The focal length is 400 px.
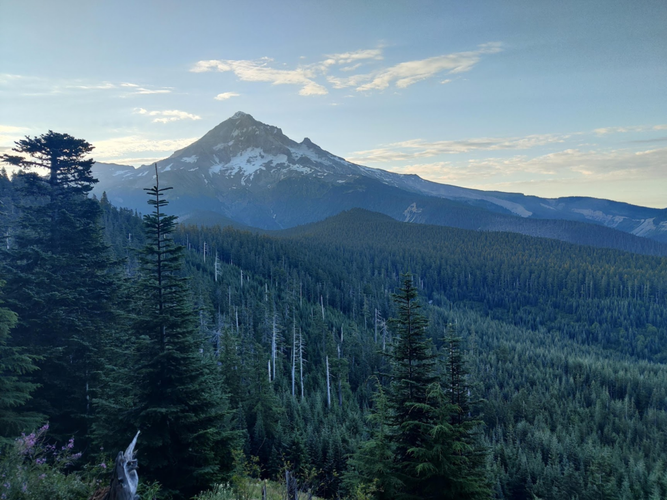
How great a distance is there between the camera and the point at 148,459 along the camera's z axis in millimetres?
13875

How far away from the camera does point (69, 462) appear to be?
10898mm

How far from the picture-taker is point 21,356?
14.7 m

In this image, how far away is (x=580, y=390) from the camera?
77500 millimetres

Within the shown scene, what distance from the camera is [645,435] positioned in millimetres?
61938

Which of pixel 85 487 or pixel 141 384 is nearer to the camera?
pixel 85 487

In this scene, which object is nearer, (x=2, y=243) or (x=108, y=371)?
(x=108, y=371)

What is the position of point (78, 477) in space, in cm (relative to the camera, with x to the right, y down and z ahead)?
(-649, 580, 1016)

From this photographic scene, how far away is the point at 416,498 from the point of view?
14.1 m

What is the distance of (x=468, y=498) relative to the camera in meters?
14.1

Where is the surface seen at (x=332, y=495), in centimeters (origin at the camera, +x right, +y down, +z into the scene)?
(-8, 1942, 3152)

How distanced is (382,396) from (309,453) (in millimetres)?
26282

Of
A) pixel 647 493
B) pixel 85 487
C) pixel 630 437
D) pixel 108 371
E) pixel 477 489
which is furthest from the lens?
pixel 630 437

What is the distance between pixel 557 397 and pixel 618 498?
1478 inches

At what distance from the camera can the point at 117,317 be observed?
21.2m

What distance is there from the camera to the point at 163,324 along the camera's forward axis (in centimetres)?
1529

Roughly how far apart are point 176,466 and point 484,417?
6488cm

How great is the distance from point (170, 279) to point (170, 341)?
2392 millimetres

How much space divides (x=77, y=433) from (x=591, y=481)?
4871cm

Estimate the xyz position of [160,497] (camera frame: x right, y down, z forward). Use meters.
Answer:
(-5.52, 7.91, 12.74)

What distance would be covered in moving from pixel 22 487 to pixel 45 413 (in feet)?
37.4

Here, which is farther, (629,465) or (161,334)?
(629,465)

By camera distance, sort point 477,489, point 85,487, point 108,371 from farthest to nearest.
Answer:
point 108,371
point 477,489
point 85,487
